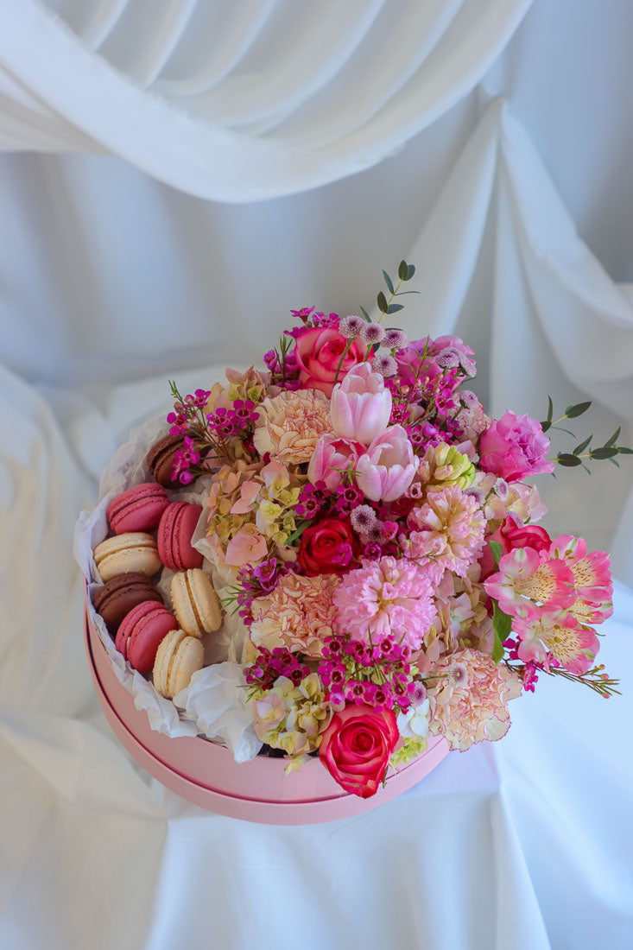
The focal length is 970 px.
Could you tell me the width of the peach carnation at <471, 699> in centimeters? Leave out the unit.
5.7
width of the flower arrangement in centimeters? Leave out the unit.
27.7
I'd like the distance from the camera to the peach carnation at <471, 699>. In centimeters, please. Leave out the unit.
56.4
